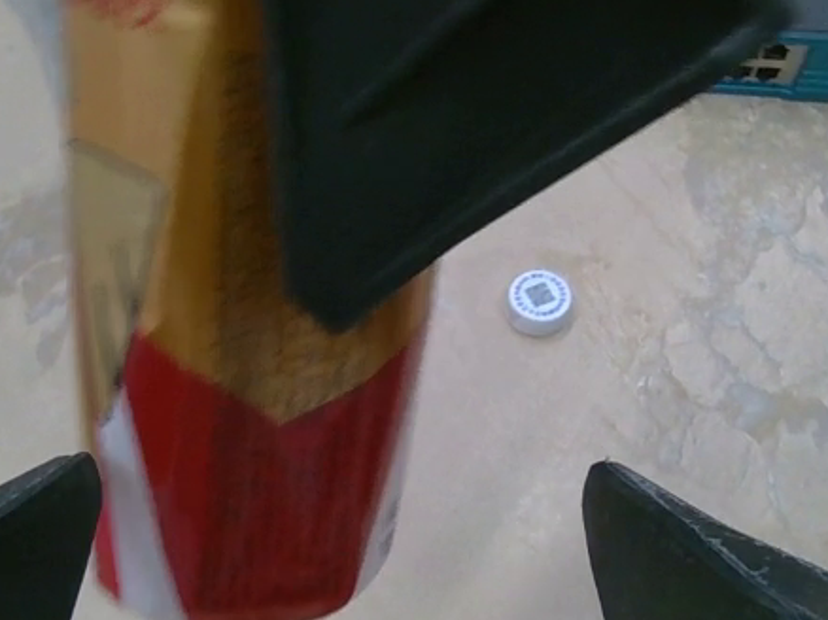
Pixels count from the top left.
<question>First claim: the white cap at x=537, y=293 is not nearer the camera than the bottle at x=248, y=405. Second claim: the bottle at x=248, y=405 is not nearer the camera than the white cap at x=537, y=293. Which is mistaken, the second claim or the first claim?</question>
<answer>the second claim</answer>
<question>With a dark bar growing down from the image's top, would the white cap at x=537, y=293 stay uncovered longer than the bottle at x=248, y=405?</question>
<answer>no</answer>
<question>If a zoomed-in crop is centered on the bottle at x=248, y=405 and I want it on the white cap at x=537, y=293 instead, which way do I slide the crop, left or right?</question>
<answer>right</answer>
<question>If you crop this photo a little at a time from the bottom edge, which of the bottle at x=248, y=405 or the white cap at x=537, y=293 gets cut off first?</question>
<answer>the bottle</answer>
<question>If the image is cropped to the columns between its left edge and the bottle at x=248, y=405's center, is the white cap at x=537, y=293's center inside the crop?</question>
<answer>no</answer>
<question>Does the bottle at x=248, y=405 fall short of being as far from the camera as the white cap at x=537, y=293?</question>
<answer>yes</answer>
